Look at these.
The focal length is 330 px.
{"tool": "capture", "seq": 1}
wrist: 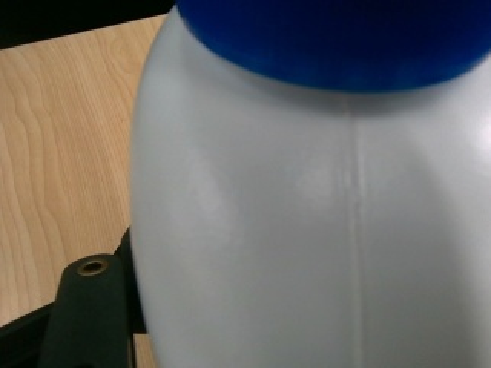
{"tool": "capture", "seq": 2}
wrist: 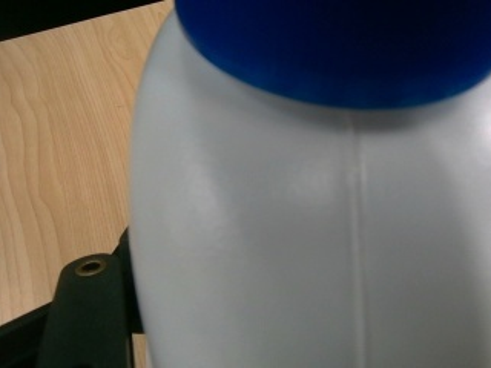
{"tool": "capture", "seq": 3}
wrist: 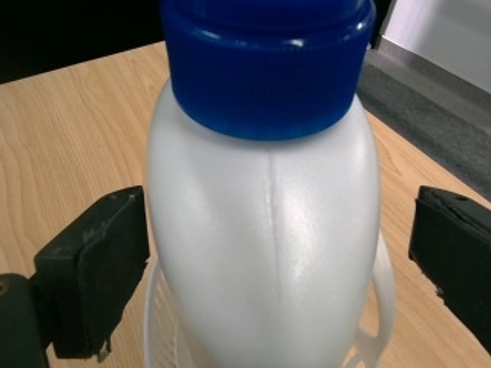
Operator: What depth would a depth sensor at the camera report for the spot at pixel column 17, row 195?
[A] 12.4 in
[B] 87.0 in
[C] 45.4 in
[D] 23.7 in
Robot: [A]
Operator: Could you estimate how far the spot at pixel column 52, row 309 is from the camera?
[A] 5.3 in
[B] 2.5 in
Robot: [B]
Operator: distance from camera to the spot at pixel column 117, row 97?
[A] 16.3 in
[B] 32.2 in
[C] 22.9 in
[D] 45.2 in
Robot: [A]
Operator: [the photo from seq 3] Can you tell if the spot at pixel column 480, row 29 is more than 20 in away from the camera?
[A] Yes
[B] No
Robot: [A]
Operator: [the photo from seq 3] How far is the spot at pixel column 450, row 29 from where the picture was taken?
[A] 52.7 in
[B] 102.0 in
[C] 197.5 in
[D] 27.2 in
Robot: [A]
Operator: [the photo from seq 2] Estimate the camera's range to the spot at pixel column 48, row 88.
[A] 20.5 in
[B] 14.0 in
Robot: [B]
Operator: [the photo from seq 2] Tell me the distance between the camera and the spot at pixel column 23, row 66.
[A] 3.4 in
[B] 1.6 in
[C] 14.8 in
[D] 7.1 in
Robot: [C]
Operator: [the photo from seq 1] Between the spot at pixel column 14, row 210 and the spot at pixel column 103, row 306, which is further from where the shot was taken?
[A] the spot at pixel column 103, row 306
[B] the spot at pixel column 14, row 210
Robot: [B]
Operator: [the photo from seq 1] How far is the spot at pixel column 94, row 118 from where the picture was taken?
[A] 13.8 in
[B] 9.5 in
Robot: [A]
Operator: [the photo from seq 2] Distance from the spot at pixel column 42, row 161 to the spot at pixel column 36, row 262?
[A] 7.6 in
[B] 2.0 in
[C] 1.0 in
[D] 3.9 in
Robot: [D]
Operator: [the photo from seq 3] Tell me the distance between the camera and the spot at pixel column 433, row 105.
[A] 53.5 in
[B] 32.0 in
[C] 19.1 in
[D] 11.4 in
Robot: [A]
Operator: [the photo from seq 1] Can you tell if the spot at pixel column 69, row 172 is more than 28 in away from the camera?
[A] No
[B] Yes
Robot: [A]
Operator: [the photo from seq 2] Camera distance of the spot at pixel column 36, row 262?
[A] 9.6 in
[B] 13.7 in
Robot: [A]
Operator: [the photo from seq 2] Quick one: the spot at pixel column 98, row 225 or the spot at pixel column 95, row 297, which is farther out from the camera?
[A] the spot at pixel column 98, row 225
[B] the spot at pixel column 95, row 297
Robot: [A]
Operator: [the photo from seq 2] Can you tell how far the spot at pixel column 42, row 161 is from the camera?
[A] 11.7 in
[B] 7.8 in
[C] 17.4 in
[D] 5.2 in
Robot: [A]
